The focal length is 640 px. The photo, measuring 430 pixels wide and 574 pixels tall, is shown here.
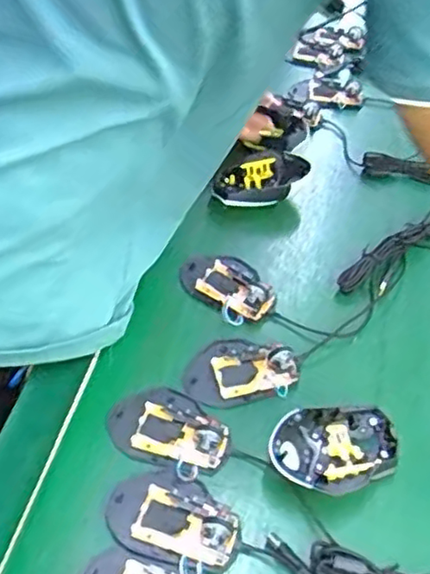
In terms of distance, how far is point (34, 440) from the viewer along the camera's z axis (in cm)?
58.1

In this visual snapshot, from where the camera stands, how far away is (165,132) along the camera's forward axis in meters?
0.484

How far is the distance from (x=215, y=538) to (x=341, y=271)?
32.6 cm

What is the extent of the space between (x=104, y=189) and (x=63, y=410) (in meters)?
0.220

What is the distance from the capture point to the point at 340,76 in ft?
3.155

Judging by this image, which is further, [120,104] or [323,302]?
[323,302]

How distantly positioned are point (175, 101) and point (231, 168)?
1.150 feet

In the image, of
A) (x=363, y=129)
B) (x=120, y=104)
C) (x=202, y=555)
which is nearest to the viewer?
(x=120, y=104)

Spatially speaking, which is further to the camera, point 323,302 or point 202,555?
point 323,302

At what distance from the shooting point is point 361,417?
57.2 centimetres

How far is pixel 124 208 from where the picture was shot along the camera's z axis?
1.772ft

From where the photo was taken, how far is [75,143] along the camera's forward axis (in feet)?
1.443

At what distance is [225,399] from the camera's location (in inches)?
23.76

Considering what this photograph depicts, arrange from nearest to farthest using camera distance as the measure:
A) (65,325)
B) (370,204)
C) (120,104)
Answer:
(120,104)
(65,325)
(370,204)

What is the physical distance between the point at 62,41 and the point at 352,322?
0.405m

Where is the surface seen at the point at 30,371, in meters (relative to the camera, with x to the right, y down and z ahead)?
(-0.172, 0.078, 0.609)

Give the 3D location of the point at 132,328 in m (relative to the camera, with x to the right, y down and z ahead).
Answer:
(-0.084, 0.042, 0.664)

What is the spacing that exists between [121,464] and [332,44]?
2.484 feet

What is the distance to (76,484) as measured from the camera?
0.555 m

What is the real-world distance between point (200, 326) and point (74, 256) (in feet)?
0.579

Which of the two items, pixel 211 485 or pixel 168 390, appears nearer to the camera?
pixel 211 485

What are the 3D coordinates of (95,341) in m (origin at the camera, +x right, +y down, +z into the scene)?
(-0.114, 0.052, 0.620)

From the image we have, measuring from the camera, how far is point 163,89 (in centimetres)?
43.4
